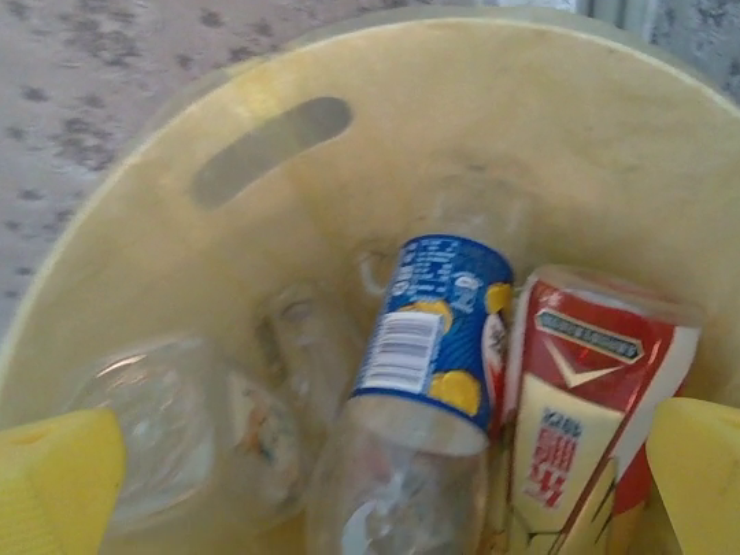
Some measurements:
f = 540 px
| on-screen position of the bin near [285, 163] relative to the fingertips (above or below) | above |
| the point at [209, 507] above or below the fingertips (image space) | below |
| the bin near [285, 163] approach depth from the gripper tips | 0.18 meters |
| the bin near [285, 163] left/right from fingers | left by 0.05 meters |
